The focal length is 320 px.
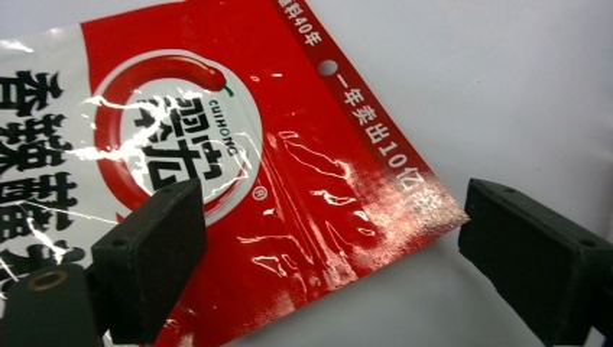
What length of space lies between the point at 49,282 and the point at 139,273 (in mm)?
15

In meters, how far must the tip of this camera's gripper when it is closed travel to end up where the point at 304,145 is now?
0.02

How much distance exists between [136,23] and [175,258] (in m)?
0.13

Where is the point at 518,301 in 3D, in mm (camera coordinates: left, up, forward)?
(-48, -29, 70)

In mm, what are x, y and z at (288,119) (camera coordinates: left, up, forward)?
(7, 21, 121)

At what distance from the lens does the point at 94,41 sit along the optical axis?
143mm

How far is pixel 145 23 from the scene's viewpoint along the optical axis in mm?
148

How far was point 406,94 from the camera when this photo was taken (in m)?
0.14

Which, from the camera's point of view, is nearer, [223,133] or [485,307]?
[485,307]

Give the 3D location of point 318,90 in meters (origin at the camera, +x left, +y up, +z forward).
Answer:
(-0.005, 0.033, 0.125)

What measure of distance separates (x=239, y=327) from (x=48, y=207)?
75mm

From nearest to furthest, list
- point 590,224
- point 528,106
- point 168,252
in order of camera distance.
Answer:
point 168,252, point 590,224, point 528,106

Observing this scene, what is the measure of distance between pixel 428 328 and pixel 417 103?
0.09 m

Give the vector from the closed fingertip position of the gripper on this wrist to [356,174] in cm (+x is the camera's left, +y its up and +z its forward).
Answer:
(-0.8, 0.6, -0.5)

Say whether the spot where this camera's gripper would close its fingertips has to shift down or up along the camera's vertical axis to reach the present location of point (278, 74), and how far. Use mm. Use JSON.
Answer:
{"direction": "up", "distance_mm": 48}

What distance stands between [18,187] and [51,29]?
3.40 inches

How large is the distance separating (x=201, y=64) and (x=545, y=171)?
5.79 inches

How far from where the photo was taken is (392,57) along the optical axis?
0.475 ft

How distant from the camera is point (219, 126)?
12.2 centimetres

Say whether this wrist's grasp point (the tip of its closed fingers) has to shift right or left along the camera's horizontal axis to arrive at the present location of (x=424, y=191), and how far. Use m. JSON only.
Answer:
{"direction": "right", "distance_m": 0.029}

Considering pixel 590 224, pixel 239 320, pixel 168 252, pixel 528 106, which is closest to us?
pixel 168 252

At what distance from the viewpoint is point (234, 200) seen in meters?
0.11

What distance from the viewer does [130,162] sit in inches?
4.54

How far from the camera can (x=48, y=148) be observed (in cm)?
11.5

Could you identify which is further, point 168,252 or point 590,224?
point 590,224

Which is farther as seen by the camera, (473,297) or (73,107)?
(73,107)

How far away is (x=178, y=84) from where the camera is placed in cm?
13.2
